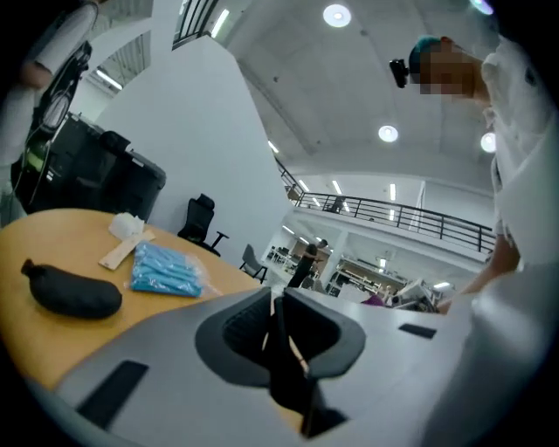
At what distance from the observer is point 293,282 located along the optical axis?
318.9cm

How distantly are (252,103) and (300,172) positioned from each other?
15.675ft

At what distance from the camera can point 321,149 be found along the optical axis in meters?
5.712

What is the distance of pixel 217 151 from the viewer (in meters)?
1.878

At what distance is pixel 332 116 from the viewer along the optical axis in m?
3.974

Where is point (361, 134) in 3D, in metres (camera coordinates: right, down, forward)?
(3.185, -3.344, 3.954)

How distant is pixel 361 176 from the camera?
521.5cm

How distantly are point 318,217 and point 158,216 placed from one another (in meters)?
4.401

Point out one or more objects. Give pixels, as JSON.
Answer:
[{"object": "calculator", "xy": [288, 383]}]

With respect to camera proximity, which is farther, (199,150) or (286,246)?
(286,246)

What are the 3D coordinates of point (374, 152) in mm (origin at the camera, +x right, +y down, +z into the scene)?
(3676, -2641, 3988)

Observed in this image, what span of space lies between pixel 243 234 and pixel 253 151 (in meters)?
1.648

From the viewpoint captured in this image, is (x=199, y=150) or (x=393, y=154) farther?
(x=393, y=154)

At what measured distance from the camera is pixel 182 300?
26.7cm

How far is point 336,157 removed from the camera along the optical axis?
16.883 ft

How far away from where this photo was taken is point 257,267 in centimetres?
179.7

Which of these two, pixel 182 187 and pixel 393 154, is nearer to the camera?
pixel 182 187

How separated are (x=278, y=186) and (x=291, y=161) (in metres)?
5.113
